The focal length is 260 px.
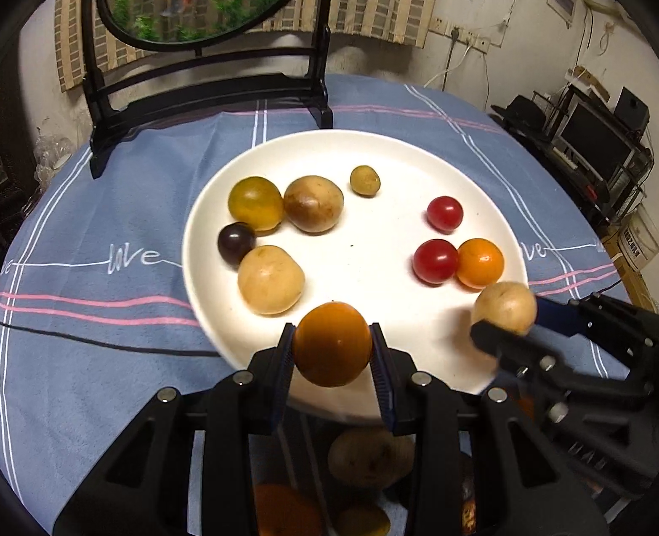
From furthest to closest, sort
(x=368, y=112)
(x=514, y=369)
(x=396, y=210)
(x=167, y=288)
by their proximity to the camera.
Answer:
(x=368, y=112)
(x=396, y=210)
(x=167, y=288)
(x=514, y=369)

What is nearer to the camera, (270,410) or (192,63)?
(270,410)

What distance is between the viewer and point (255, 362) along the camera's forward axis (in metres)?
0.090

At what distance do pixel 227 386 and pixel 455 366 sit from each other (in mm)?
134

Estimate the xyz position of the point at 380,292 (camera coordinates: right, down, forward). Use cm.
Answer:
(3.5, 1.7, 17.4)

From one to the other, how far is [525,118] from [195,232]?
130.4cm

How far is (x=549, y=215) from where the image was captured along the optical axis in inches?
10.12

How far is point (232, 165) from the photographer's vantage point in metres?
0.191

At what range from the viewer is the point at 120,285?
150 millimetres

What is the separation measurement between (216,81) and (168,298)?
12.48 inches

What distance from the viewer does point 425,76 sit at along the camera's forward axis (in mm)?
828

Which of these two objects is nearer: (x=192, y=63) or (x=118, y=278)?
(x=118, y=278)

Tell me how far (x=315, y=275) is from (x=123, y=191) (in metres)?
0.228

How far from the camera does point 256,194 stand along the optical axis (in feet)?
0.541

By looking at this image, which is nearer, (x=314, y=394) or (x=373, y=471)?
(x=373, y=471)

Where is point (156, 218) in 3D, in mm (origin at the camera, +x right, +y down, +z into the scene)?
(-152, -43, 187)

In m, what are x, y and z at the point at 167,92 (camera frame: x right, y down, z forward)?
(-0.235, -0.251, 0.253)

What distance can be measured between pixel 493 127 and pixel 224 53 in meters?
0.503

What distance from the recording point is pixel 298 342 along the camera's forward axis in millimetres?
102

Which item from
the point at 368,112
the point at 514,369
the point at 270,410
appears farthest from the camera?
the point at 368,112

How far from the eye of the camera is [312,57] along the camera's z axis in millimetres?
283

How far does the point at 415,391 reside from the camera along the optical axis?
2.83 inches

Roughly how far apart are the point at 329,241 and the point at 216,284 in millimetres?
88
